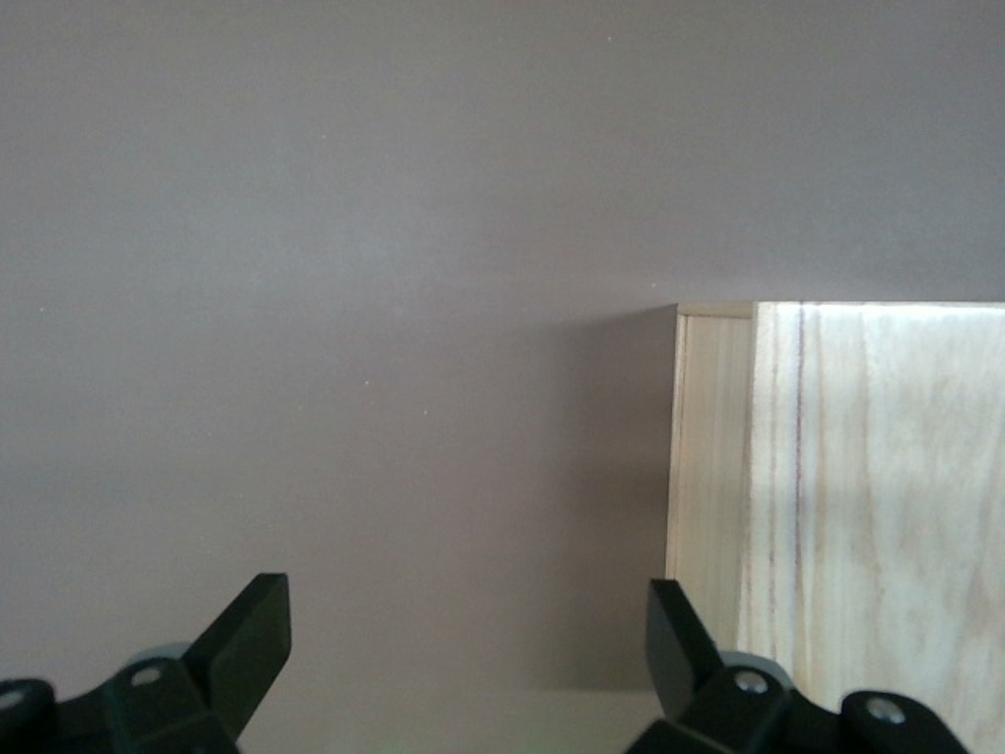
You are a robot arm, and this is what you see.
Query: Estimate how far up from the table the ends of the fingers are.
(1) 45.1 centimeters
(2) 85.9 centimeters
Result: 1
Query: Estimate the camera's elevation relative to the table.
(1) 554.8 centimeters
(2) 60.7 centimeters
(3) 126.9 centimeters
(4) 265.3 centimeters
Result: 2
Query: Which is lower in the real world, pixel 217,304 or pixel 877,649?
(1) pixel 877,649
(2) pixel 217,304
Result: 2
